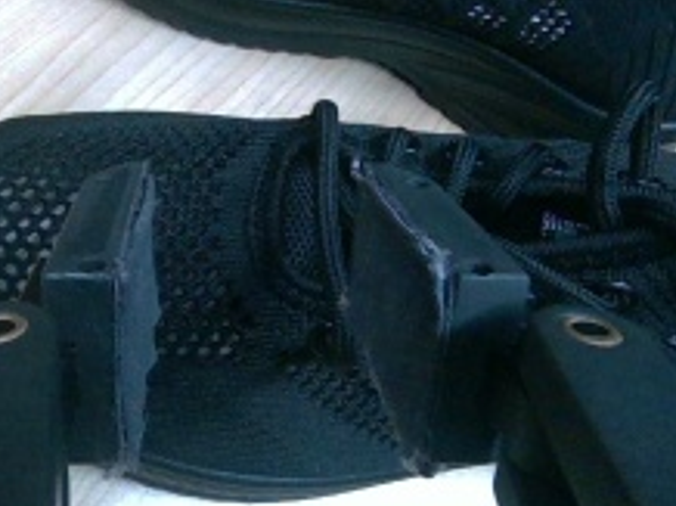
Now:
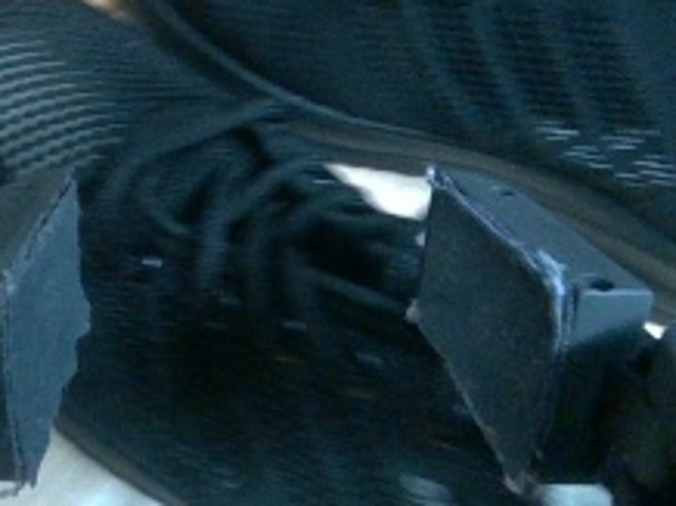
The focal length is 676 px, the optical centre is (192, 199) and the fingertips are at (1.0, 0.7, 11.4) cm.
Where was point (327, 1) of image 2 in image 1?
out of view
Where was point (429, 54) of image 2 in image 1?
out of view
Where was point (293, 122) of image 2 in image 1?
[207, 7]
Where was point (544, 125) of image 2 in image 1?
out of view
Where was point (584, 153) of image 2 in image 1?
[485, 10]
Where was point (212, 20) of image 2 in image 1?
out of view
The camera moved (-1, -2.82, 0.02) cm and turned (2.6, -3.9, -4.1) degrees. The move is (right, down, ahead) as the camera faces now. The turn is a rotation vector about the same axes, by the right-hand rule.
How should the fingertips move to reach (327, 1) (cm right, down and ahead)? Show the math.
Same point in image 1: out of view, so can't triangulate
Depth ≈ 20.6 cm
Right of the camera = (x − centre x) × depth ÷ focal length = (327 − 192) × 20.6 ÷ 676 = 4.1 cm
Down from the camera = (y − centre y) × depth ÷ focal length = (1 − 199) × 20.6 ÷ 676 = -6.0 cm
Offset = (right, down, depth) − fingertips = (4.1, -6.0, 20.6) − (1.0, 0.7, 11.4) = (3.1, -6.7, 9.2) cm
Between the fingers? no
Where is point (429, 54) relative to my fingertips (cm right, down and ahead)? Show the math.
Same point in image 1: out of view, so can't triangulate
Depth ≈ 19.9 cm
Right of the camera = (x − centre x) × depth ÷ focal length = (429 − 192) × 19.9 ÷ 676 = 7.0 cm
Down from the camera = (y − centre y) × depth ÷ focal length = (54 − 199) × 19.9 ÷ 676 = -4.3 cm
Offset = (right, down, depth) − fingertips = (7.0, -4.3, 19.9) − (1.0, 0.7, 11.4) = (6.0, -5.0, 8.5) cm
Between the fingers? no
